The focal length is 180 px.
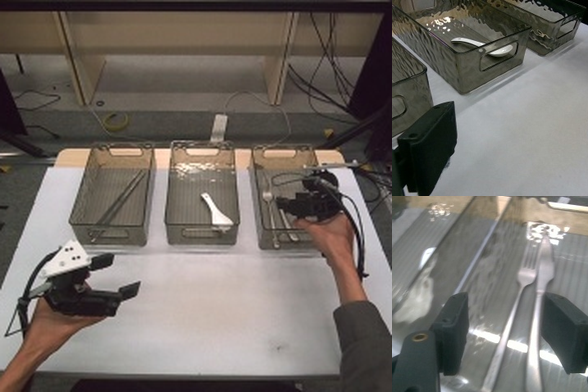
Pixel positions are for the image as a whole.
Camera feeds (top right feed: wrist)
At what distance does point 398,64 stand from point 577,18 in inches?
14.88

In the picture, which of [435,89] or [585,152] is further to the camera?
[435,89]

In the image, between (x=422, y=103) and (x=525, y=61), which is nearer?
(x=422, y=103)

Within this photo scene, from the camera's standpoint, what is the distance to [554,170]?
208 mm

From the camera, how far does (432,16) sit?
441 mm

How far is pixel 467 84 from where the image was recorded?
27.5 centimetres

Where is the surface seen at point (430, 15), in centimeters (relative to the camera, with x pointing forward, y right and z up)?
(43.7, -14.0, 19.6)

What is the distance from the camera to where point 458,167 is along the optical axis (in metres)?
0.21

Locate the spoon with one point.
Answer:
[478, 44]

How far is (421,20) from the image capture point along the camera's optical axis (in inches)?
16.82

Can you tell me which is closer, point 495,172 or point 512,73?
point 495,172

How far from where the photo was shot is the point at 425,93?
0.22 meters

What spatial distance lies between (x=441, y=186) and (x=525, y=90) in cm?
18.9

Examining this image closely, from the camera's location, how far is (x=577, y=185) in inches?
7.73

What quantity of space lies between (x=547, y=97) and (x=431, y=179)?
9.97 inches

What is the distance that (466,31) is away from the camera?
0.43 meters

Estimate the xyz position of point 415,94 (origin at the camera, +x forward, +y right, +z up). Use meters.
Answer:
(0.212, -0.084, 0.004)

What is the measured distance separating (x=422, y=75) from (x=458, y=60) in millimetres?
54
